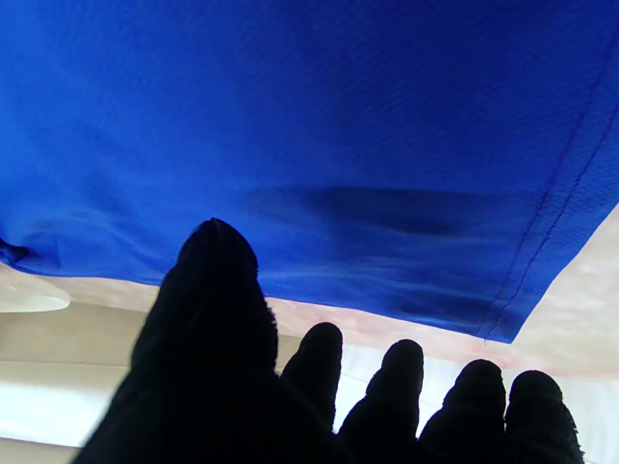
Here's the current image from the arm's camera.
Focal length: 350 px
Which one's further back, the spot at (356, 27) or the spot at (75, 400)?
The spot at (75, 400)
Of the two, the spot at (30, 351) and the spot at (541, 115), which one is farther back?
The spot at (30, 351)
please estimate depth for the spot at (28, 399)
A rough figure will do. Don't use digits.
Forty-two centimetres
